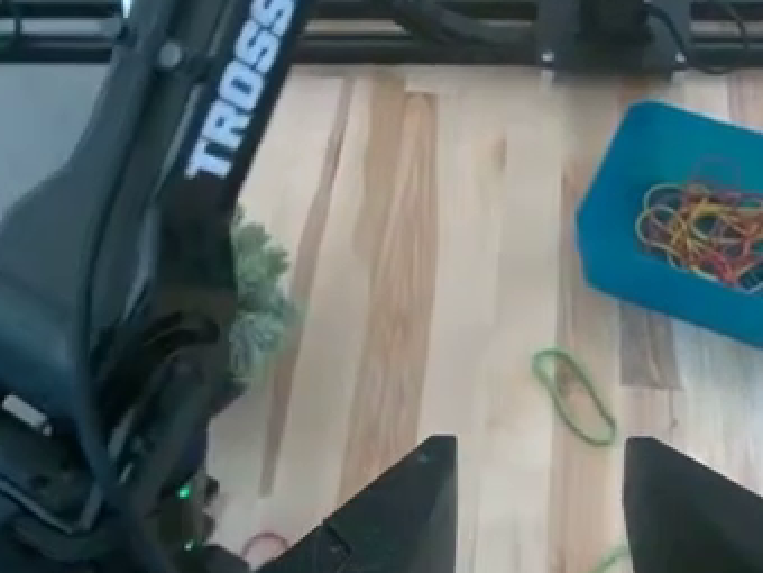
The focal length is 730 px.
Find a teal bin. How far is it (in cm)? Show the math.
Location: (674, 144)
Opposite edges: (706, 326), (762, 136)
Size in pixels = sqrt((762 - 706)^2 + (326 - 136)^2) = 198 px
True size: about 13.4 cm
Distance from the camera = focal length * true size / size in pixels = 730 * 13.4 / 198 = 49.4 cm
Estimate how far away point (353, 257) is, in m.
0.540
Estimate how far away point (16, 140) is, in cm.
169.4
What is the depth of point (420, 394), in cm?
48.9
